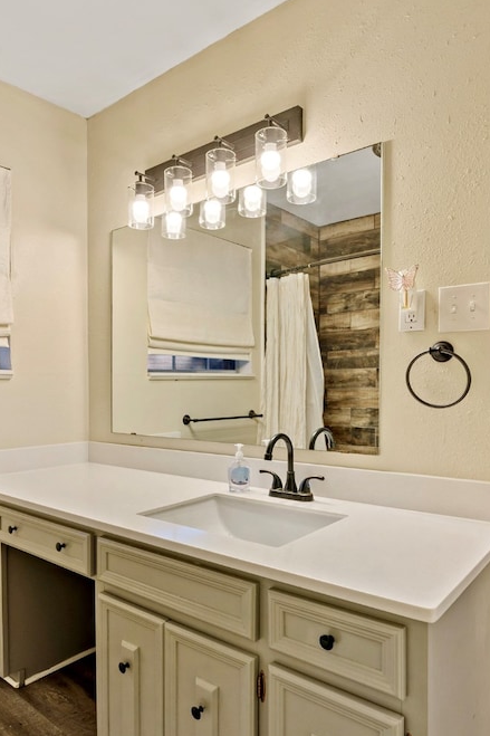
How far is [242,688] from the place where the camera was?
1136 millimetres

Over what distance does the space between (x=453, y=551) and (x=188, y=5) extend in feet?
6.39

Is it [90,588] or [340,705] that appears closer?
[340,705]

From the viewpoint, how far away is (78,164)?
2.58 meters

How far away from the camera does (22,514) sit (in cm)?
176

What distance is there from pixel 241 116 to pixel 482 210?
990 millimetres

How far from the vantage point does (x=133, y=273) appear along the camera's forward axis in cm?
238

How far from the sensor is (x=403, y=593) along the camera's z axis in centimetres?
92

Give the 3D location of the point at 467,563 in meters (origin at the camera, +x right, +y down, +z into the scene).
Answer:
(0.46, 0.41, 1.08)

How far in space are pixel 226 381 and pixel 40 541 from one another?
2.81 ft

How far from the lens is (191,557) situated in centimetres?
125

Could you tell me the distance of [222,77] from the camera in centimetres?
206

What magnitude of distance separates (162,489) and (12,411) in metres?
0.88

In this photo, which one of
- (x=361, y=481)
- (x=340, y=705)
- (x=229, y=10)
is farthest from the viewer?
(x=229, y=10)

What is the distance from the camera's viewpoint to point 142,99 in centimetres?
236

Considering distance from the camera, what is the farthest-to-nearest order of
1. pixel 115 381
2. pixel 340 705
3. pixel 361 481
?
pixel 115 381 → pixel 361 481 → pixel 340 705

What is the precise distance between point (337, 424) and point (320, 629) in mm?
773

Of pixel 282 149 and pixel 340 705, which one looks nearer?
pixel 340 705

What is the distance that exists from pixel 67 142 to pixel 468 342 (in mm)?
2073

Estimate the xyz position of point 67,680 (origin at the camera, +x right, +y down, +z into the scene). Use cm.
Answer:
(-70, 124, 202)

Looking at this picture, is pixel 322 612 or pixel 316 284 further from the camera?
pixel 316 284

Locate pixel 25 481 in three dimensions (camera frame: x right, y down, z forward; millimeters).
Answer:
(-856, 446, 2019)

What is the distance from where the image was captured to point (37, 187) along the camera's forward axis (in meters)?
2.41
